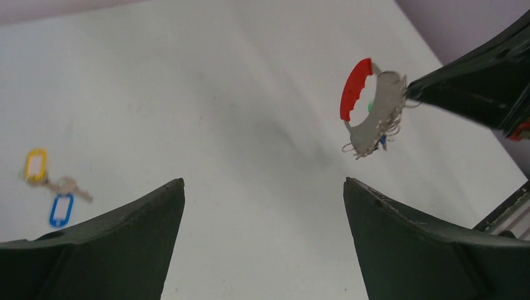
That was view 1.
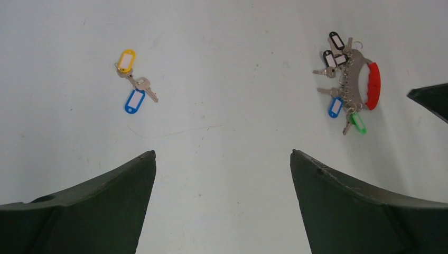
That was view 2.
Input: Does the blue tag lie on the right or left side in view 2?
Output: Right
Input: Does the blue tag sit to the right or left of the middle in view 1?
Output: Left
